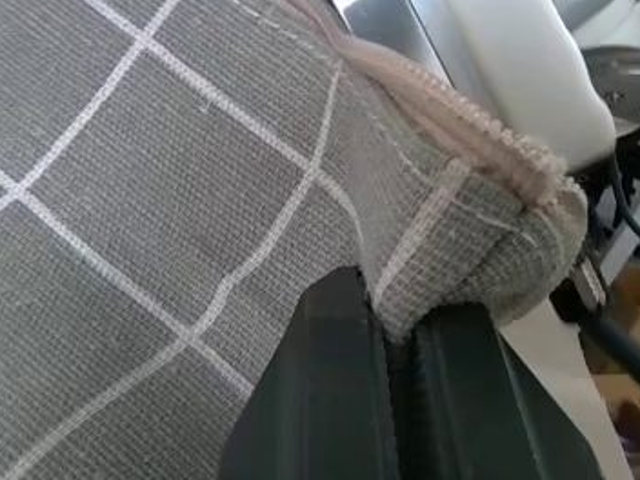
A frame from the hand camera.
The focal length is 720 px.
I'd like the distance from the camera to the surface at (544, 190). Measure in centimeters. Use a full sentence. The surface at (544, 190) sits 7.6 cm from the camera.
I'd like the distance from the camera to the surface at (546, 259). Measure in centimeters. Use a full sentence. The surface at (546, 259) sits 8.1 cm from the camera.
I'd like the distance from the camera to the surface at (426, 390). Measure in centimeters. Use a full sentence. The surface at (426, 390) sits 6.8 cm from the camera.
